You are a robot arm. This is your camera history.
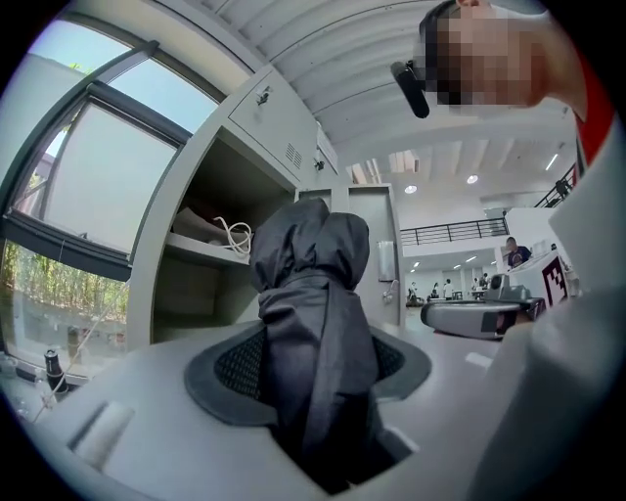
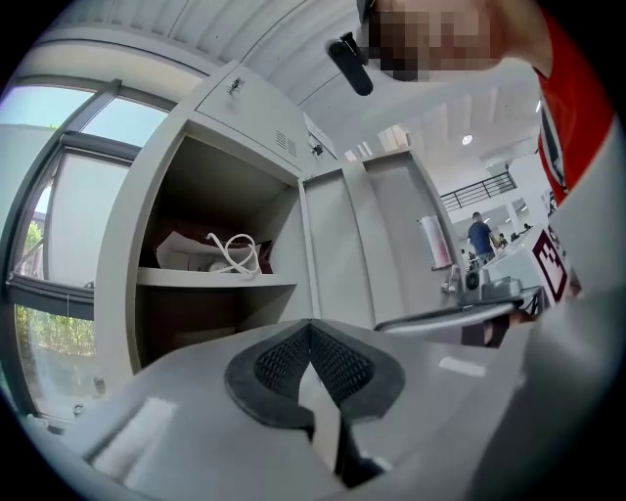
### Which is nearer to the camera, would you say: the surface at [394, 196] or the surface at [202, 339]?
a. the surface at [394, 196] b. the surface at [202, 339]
a

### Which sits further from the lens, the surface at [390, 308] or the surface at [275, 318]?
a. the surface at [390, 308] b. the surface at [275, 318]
b

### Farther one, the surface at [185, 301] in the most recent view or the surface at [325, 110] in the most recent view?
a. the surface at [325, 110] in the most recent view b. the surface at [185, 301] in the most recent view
a

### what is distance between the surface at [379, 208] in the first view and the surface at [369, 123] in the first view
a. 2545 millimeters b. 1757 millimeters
b

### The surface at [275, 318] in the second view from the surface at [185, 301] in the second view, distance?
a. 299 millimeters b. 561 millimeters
a

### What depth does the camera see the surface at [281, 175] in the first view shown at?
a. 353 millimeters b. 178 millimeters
a

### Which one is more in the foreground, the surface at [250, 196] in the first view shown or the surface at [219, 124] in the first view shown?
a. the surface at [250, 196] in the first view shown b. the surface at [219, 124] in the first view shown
b

